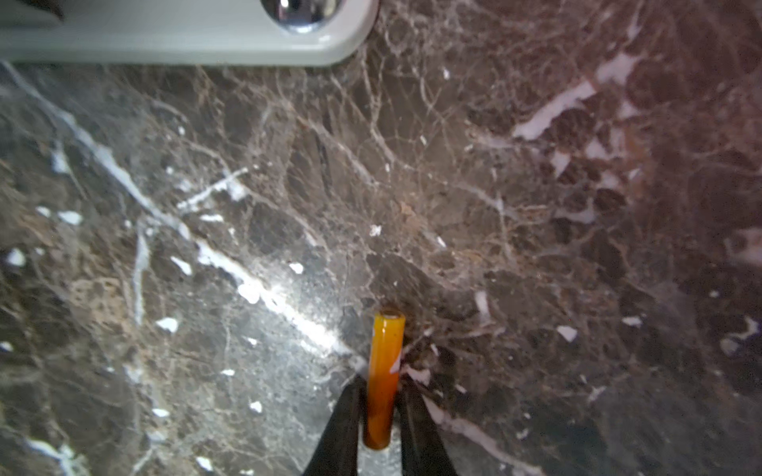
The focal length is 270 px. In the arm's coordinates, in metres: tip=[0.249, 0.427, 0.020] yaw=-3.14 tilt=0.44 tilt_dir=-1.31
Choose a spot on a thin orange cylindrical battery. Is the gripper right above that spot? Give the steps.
Thin orange cylindrical battery: at (390, 319)
Spot straight below the gripper: (375, 399)
Gap right in the image ≈ 0.005 m
Gap up in the image ≈ 0.029 m
Image right, in the arm's axes = (cos(yaw), sin(yaw)) = (cos(-3.14), sin(-3.14)) = (-1.000, -0.002)
Image up, in the arm's axes = (-sin(yaw), cos(yaw)) = (0.002, -1.000)
Move = gap right · image right + gap up · image up = 0.005 · (-1.000, -0.002) + 0.029 · (0.002, -1.000) = (-0.005, -0.029) m
Target = tip + move = (0.249, 0.427) + (-0.005, -0.029) = (0.244, 0.398) m
Length of the move = √((-0.005)² + (-0.029)²) = 0.029 m
Lined up (within 0.02 m)? 0.029 ≥ 0.02, so no
